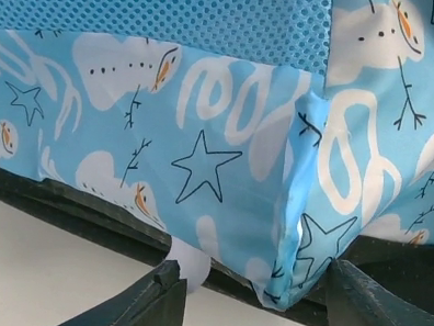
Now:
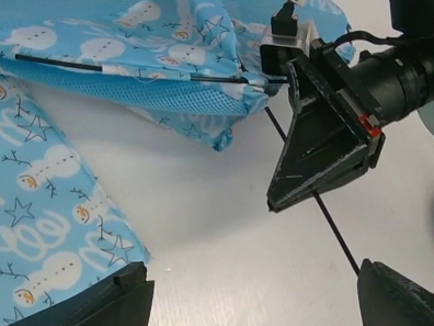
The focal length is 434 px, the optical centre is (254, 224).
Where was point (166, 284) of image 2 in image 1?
out of view
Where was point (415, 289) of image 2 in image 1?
on the gripper
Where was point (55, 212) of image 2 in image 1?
out of view
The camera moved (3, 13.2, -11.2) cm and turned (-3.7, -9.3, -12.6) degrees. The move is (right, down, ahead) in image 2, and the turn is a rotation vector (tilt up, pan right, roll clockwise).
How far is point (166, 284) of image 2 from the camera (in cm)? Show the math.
Match in image 1: out of view, so can't triangulate
Depth ~ 44.5 cm
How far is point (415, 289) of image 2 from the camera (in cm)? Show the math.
Match in image 1: it moves with the camera, so can't triangulate
Depth ~ 11.3 cm
